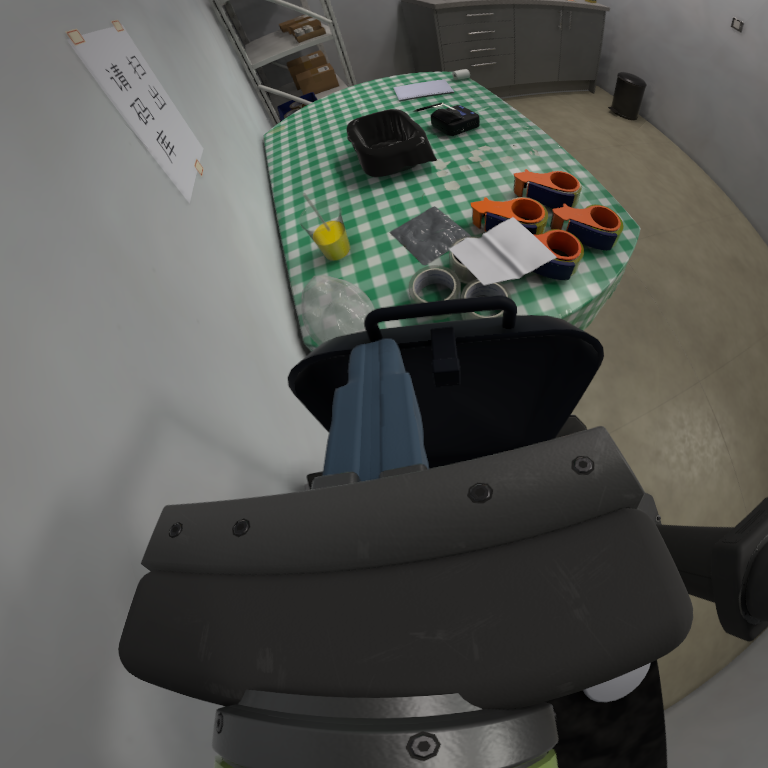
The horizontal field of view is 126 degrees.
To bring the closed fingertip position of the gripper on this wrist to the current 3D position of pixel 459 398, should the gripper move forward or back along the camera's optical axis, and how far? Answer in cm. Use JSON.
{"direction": "forward", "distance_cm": 7.8}

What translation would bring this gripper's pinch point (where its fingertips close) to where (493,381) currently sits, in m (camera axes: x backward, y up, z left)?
(-0.057, -0.009, -0.071)

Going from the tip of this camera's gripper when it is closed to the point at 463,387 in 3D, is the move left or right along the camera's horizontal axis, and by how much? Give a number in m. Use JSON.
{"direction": "right", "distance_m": 0.053}

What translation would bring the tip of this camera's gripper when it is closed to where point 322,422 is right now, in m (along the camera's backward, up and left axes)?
(-0.070, -0.035, 0.038)

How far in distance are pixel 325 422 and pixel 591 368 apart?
0.545ft

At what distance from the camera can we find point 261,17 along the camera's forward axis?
1347 millimetres

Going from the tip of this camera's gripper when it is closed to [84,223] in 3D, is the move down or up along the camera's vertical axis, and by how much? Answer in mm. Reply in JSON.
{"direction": "up", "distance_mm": 117}

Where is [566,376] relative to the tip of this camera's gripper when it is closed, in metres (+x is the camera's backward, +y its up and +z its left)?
(-0.040, -0.006, -0.114)

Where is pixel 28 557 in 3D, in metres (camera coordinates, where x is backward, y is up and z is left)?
(-0.087, -0.081, 0.166)

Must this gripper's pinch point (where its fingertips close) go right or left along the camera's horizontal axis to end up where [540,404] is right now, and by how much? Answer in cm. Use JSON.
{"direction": "right", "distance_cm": 11.7}

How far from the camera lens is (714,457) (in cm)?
102.6

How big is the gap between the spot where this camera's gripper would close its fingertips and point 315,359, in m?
0.030

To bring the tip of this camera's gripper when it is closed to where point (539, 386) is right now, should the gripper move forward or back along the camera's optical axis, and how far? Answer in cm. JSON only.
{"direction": "forward", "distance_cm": 6.2}

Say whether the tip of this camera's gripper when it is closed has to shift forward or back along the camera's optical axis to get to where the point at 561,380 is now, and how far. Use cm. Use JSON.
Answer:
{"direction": "forward", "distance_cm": 4.6}

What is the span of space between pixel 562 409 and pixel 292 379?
0.576ft

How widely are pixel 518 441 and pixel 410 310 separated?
0.222m

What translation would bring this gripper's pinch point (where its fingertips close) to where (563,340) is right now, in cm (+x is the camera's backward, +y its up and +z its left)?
(-1.4, 1.3, -9.8)

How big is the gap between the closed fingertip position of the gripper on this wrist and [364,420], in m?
0.052

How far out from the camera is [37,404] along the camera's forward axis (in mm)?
124

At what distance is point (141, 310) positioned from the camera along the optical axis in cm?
24.5
